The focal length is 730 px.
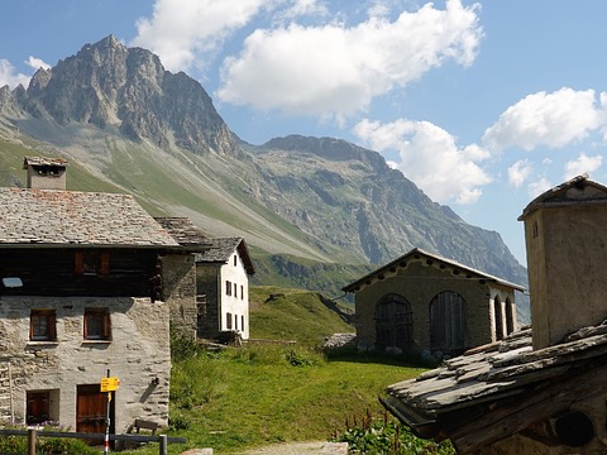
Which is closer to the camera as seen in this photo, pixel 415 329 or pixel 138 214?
pixel 138 214

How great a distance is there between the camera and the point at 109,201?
30812 mm

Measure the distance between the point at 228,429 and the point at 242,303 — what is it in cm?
3293

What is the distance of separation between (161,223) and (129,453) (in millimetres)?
20656

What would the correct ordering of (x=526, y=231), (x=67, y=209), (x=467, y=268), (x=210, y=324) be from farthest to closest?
(x=210, y=324), (x=467, y=268), (x=67, y=209), (x=526, y=231)

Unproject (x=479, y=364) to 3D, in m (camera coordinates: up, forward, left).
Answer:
(-1.82, 9.76, -2.34)

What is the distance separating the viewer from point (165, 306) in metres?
28.0

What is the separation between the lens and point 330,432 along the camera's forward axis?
24.5m

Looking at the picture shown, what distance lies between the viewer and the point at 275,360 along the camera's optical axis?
35.3 metres

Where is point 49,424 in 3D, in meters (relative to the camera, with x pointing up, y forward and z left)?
(-6.76, 25.13, 8.72)

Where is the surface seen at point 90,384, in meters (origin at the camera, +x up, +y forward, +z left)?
(-5.60, 25.99, 7.57)

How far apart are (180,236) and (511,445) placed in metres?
33.8

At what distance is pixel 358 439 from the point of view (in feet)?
61.4

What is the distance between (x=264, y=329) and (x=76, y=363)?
5122 cm

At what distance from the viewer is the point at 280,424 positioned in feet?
82.5

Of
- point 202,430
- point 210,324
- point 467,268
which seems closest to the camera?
point 202,430

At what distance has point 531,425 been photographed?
23.8ft

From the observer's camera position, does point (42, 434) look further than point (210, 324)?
No

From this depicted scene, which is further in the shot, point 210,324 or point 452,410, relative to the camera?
point 210,324

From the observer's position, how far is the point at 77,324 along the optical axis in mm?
26281

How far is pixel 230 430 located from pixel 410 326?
1599cm

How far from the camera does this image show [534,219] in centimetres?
900

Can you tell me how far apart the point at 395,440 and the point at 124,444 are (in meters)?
11.3
